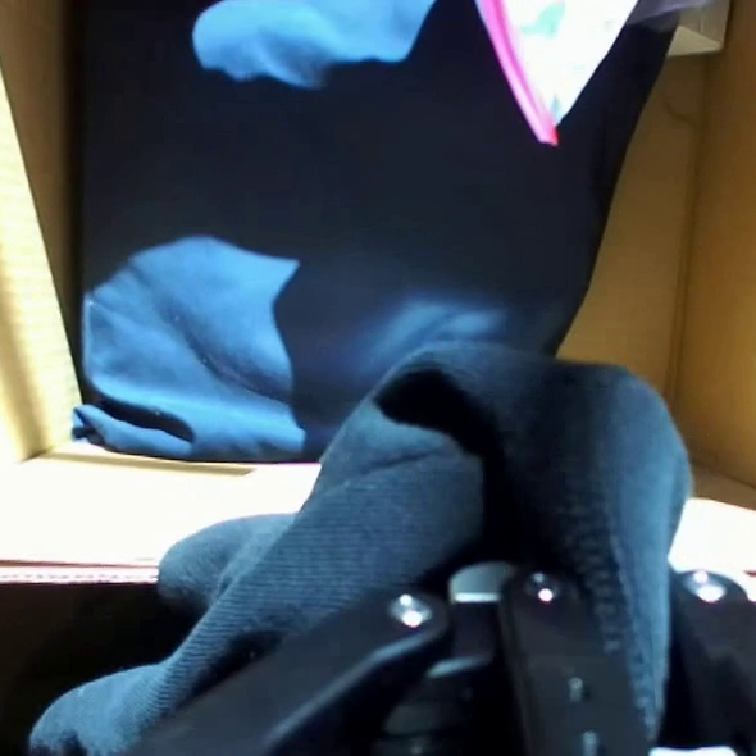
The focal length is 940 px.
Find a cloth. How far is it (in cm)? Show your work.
Position in the image: (335, 215)
Opposite edges: (83, 226), (601, 234)
Size in pixels = √((601 − 83)² + (234 − 226)²) = 518 px
Real size ≈ 24.4 cm
Depth = focal length × real size ÷ size in pixels = 940 × 24.4 ÷ 518 = 44.3 cm
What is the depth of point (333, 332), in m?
0.439
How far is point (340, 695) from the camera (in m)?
0.107
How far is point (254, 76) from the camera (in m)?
0.414
